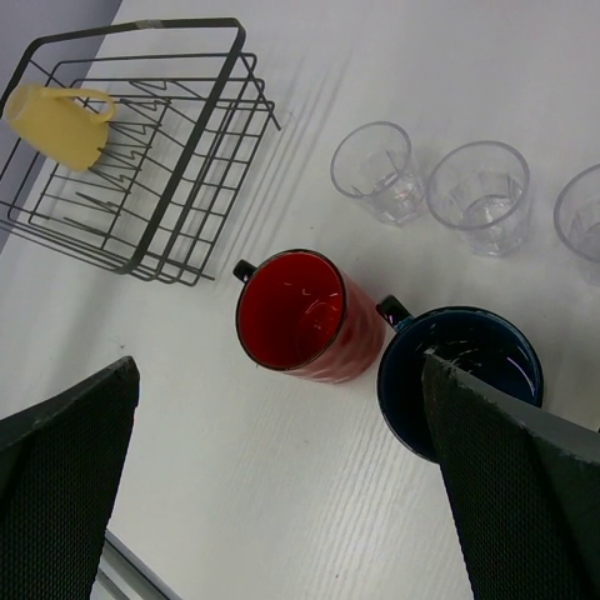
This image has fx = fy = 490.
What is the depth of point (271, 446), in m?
0.410
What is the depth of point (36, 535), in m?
0.088
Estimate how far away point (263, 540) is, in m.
0.389
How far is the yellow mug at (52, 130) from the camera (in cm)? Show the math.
Actual span ≈ 8.4 cm
Edges: (46, 156), (64, 89)
Span in pixels = √((64 − 46)² + (156 − 89)²) = 69 px
Distance from the camera = focal length × actual span / span in pixels = 490 × 8.4 / 69 = 59.7 cm
